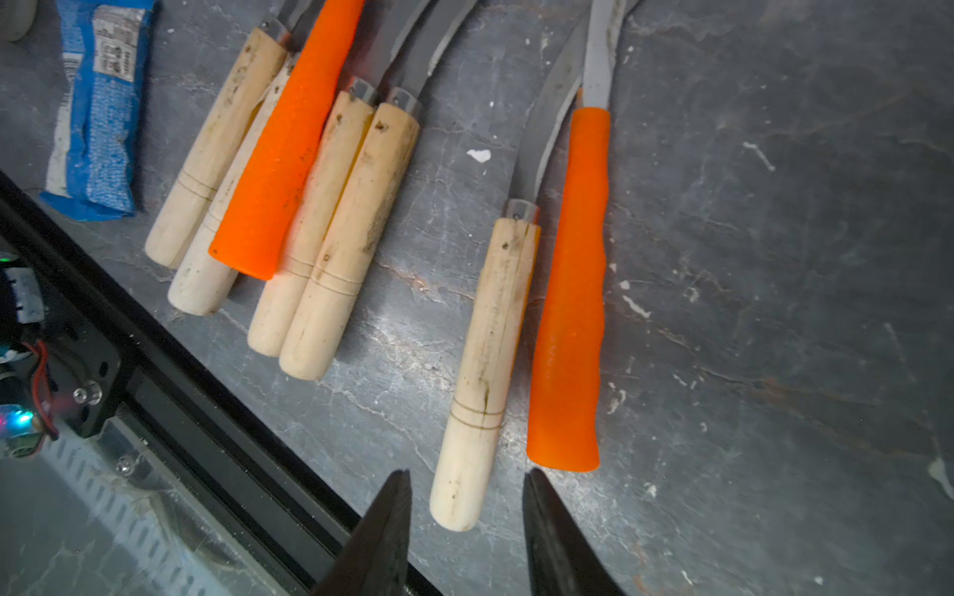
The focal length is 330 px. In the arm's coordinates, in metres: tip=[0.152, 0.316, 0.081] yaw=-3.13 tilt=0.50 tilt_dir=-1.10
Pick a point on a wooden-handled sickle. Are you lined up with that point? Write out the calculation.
Wooden-handled sickle: at (485, 351)
Spot straight below the gripper: (498, 419)
Offset right in the image: about -0.006 m
Offset up in the image: about 0.028 m
Image right, in the arm's axes = (cos(yaw), sin(yaw)) = (cos(-3.13), sin(-3.13)) = (-1.000, -0.012)
Image up, in the arm's axes = (-sin(yaw), cos(yaw)) = (0.012, -1.000)
Move = offset right * image right + offset up * image up = -0.006 * (-1.000, -0.012) + 0.028 * (0.012, -1.000) = (0.006, -0.028) m
Target = tip + move = (0.152, 0.316) + (0.006, -0.028) = (0.158, 0.288) m
Length of the move = sqrt(0.006^2 + (-0.028)^2) = 0.029 m
Lined up (within 0.02 m)? 0.029 >= 0.02, so no
